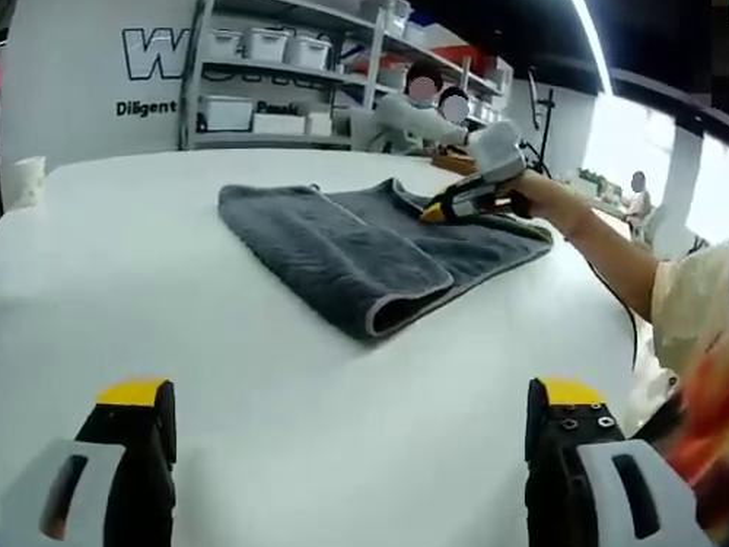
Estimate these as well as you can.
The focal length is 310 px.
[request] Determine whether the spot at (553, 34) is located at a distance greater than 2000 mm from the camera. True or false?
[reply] true
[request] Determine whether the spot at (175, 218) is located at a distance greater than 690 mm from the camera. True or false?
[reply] false
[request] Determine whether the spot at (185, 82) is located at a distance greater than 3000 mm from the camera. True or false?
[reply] false
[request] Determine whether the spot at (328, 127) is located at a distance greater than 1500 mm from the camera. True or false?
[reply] true
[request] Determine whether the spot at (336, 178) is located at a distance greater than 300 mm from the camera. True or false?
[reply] true
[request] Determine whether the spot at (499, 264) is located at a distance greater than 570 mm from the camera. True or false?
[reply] false
